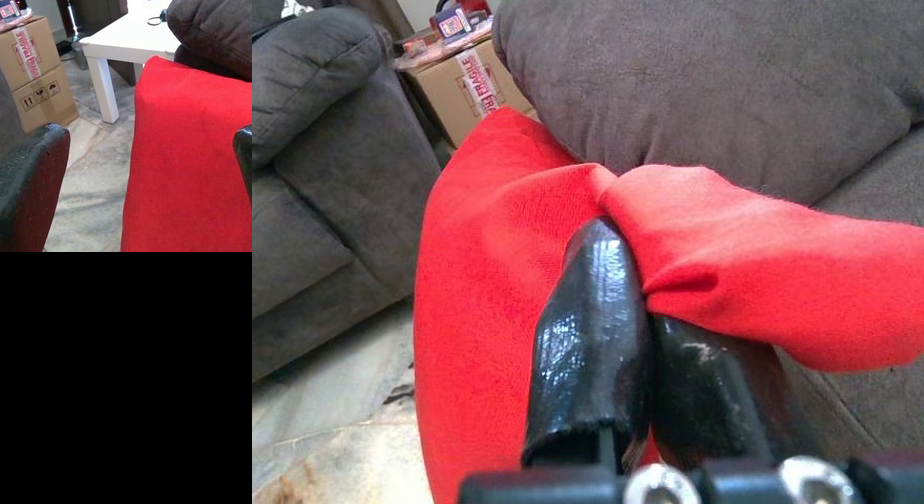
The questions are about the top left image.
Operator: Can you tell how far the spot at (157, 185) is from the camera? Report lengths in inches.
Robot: 12.6 inches from the camera.
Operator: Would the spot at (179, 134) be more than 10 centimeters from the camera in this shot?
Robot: yes
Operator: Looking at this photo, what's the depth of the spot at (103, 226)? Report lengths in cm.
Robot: 71.2 centimeters, roughly.
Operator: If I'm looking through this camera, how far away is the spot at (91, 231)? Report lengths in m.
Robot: Close to 0.706 meters.
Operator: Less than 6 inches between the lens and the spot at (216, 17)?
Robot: no
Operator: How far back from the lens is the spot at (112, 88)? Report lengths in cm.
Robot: Roughly 94.5 centimeters.
